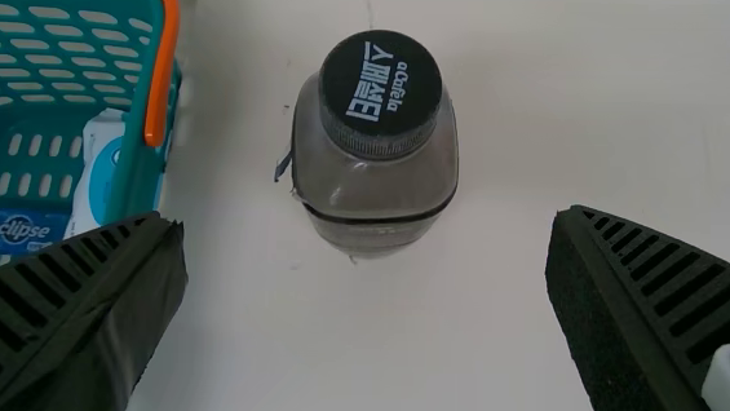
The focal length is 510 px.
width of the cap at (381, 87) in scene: 4 cm
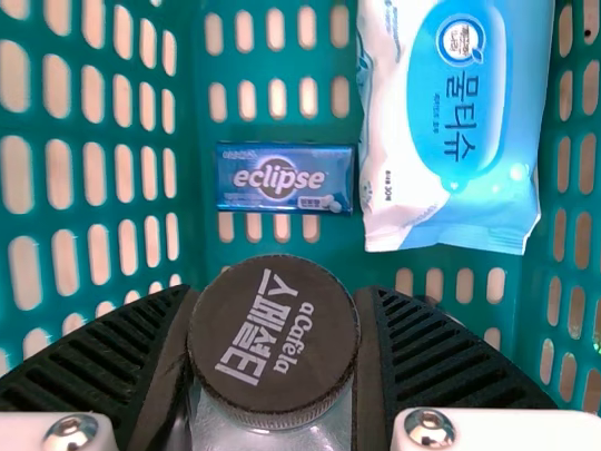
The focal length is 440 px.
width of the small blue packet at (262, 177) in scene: 4 cm
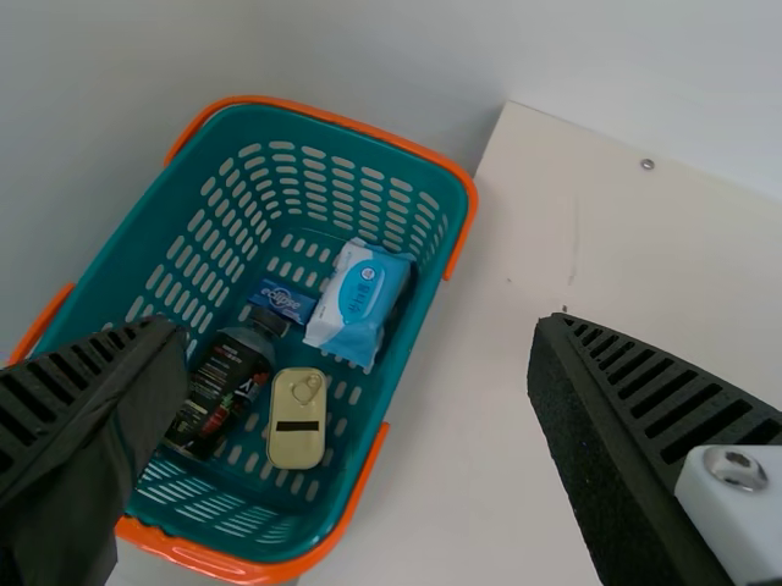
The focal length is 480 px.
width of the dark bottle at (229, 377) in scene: 6 cm
